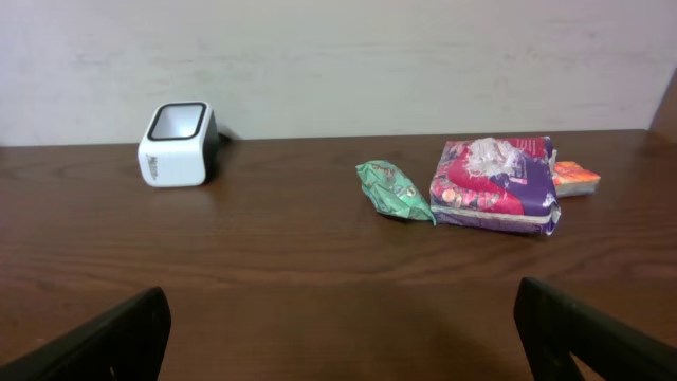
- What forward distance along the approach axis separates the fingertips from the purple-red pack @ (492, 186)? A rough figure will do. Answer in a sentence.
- To be level with the purple-red pack @ (492, 186), the gripper must still advance 10 inches.
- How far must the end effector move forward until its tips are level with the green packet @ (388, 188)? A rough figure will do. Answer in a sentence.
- The axial distance from the jaws to the green packet @ (388, 188) is 11 inches.
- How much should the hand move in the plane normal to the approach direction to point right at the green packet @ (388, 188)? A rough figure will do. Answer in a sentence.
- Aligning the claw with the green packet @ (388, 188) in the gripper's own frame takes 2 inches to the right and 4 inches down.
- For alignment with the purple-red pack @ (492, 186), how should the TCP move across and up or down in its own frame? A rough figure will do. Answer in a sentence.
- The in-plane displacement from the gripper axis to the purple-red pack @ (492, 186) amounts to 6 inches to the right and 3 inches down.
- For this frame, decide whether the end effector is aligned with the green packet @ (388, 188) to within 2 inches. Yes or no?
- no
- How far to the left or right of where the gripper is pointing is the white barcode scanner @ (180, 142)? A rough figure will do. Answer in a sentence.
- I need to move sideways to line up with the white barcode scanner @ (180, 142), and the move is 8 inches to the left.
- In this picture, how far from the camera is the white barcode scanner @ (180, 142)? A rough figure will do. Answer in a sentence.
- From the lens, the white barcode scanner @ (180, 142) is about 18 inches away.
